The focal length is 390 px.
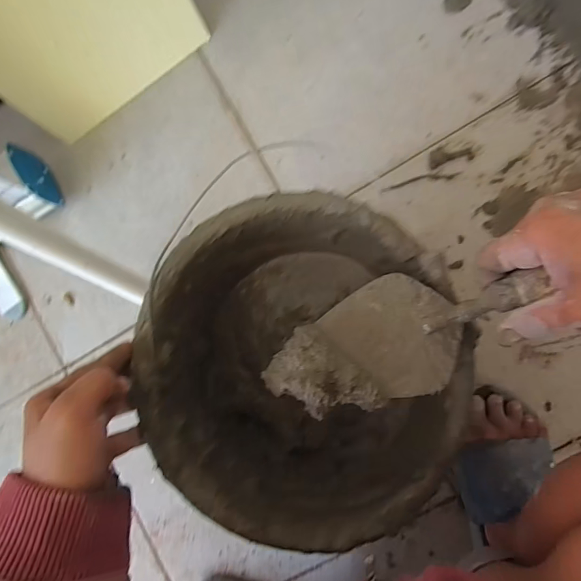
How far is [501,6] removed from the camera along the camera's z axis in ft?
1.647

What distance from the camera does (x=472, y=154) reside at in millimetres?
504

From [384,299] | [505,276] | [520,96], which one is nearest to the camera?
[505,276]

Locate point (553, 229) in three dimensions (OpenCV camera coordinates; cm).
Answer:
(14.3, -3.3, 21.2)

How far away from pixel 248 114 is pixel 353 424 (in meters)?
0.430

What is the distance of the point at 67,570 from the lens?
202mm

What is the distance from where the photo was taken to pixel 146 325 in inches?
12.42

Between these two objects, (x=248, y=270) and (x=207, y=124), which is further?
(x=207, y=124)

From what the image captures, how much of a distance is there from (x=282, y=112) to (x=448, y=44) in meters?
0.230

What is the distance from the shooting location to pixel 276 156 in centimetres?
54.7

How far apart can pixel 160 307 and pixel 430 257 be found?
221 millimetres

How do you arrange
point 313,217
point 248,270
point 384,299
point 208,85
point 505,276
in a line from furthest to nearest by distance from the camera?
point 208,85, point 248,270, point 313,217, point 384,299, point 505,276

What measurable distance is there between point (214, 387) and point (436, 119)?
436 mm

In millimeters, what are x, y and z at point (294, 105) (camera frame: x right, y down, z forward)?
(6, -251, 546)

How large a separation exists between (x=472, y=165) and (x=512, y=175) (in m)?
0.050

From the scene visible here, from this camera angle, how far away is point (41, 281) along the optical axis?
0.579 meters

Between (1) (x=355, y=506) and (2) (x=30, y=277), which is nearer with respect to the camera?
(1) (x=355, y=506)

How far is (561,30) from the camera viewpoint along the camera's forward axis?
1.653ft

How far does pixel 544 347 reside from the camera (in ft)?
1.563

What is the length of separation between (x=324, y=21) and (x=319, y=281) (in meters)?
0.365

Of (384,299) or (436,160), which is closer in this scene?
(384,299)

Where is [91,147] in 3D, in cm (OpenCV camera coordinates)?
(-28.4, -20.4, 57.2)

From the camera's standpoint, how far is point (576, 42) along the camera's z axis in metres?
0.496
